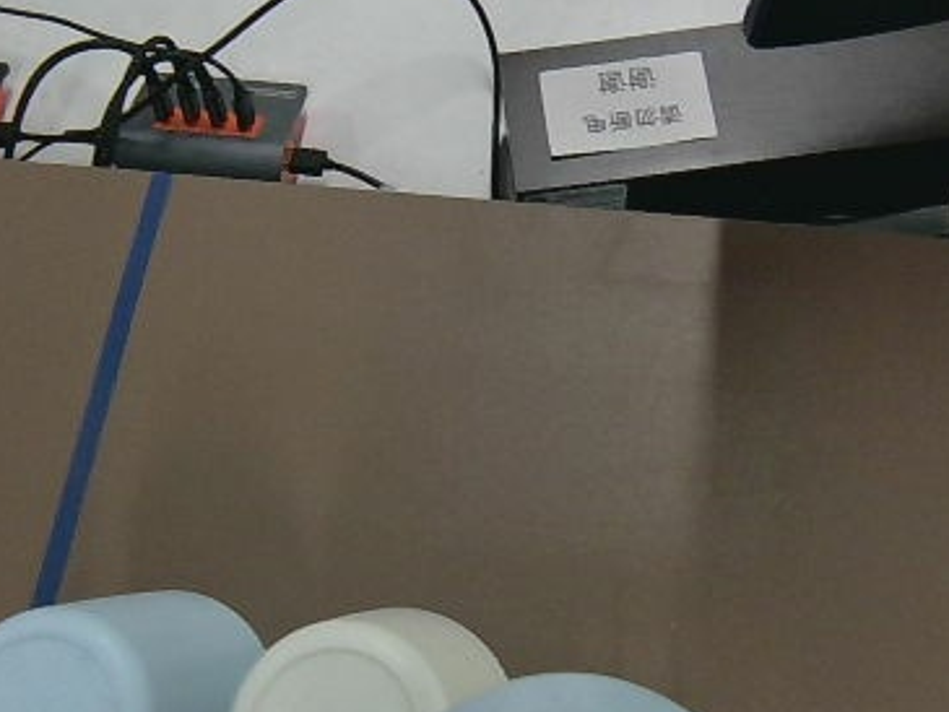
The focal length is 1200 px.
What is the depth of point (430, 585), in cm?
47.2
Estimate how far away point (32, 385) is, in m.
0.513
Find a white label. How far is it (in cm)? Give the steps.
Position in the image: (630, 105)
Endpoints: (544, 115), (709, 94)
Apparent span = √((709 − 544)² + (115 − 94)²) = 166 px
Real span ≈ 8.0 cm
Distance = focal length × real span ÷ apparent span = 1200 × 8.0 ÷ 166 = 57.8 cm
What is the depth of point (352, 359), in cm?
50.7
